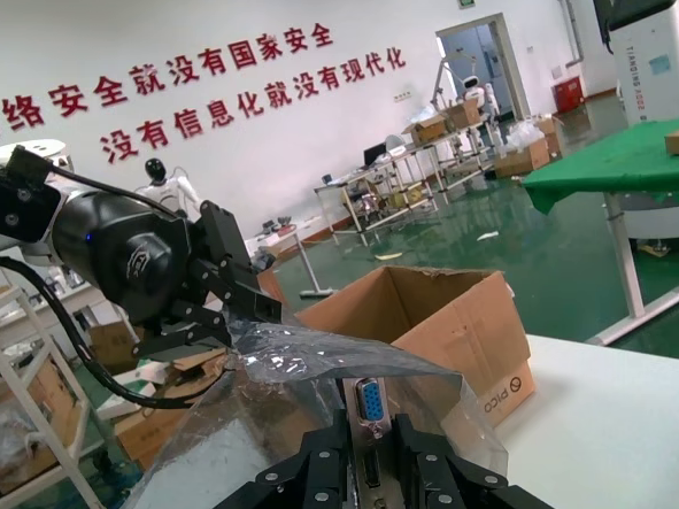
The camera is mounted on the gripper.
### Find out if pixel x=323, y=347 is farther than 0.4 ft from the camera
yes

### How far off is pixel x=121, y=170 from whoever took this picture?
about 14.9 ft

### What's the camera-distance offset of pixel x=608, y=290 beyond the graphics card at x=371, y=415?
about 6.6 ft

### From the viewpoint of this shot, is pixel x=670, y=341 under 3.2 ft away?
no

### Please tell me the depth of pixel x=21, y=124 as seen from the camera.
about 13.5 ft

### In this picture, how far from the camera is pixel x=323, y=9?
about 17.6 ft

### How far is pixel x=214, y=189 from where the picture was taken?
about 16.3 ft

